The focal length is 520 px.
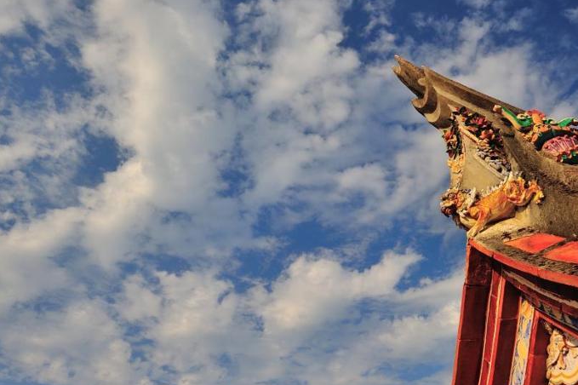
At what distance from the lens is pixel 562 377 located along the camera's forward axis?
3668mm

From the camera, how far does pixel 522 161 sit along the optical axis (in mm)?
4476

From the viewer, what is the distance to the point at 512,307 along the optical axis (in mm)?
4525

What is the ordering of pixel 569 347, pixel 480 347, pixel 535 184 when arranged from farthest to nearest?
1. pixel 480 347
2. pixel 535 184
3. pixel 569 347

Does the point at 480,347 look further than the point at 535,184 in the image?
Yes

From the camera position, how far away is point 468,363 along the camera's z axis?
512 cm

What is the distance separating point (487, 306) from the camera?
4.92 m

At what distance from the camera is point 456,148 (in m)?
6.08

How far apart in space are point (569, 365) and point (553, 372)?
0.27 meters

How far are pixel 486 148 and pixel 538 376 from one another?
8.06ft

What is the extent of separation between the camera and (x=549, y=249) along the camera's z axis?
3488 mm

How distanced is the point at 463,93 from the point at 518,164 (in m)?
1.66

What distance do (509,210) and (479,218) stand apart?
0.39 metres

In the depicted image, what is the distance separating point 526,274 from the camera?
3909mm

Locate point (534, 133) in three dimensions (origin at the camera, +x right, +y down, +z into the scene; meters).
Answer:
(2.29, -0.56, 4.57)

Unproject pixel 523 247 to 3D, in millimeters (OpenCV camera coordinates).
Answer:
(1863, 433, 3870)

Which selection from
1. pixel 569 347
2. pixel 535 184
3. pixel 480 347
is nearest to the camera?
pixel 569 347

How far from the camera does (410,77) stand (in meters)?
7.04

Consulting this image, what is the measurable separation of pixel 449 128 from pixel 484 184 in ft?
4.08

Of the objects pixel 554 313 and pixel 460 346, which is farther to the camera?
pixel 460 346

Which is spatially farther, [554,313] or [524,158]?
[524,158]

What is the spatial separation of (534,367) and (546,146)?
1949 millimetres

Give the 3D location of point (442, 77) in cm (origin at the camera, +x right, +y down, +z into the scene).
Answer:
(190, -140, 625)
